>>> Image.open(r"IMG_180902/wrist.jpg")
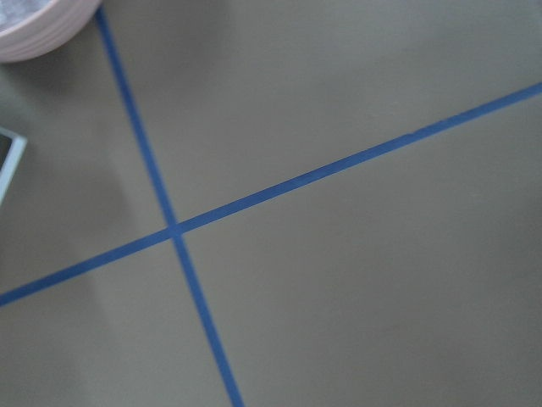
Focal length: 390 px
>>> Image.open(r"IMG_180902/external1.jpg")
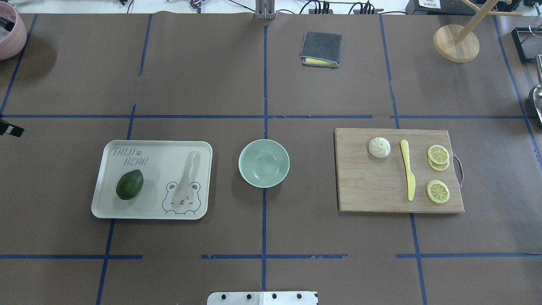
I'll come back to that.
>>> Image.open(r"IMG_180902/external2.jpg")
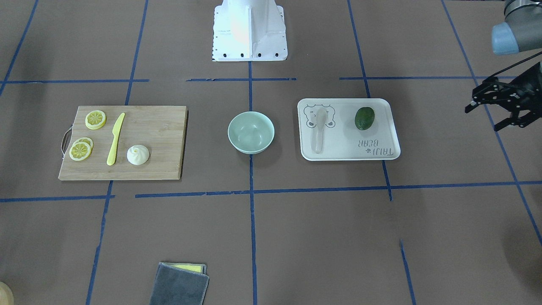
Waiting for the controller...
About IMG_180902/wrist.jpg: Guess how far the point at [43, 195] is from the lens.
32.0 cm.
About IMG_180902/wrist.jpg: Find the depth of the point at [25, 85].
32.8 cm.
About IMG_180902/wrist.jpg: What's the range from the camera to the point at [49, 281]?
31.6 cm.
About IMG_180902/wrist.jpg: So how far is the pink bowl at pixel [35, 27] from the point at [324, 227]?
28.8 cm.
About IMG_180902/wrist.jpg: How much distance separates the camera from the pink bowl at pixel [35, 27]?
31.3 cm.
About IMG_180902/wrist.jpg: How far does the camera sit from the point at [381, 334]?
34.1 cm.
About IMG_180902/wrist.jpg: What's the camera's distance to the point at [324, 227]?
34.5 cm.
